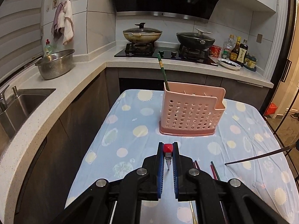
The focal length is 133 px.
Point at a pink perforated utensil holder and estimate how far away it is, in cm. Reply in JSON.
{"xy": [191, 113], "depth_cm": 35.7}
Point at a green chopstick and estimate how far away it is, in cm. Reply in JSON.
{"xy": [163, 70], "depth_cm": 33.9}
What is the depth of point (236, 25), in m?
1.084
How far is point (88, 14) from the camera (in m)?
0.562
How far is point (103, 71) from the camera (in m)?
0.752
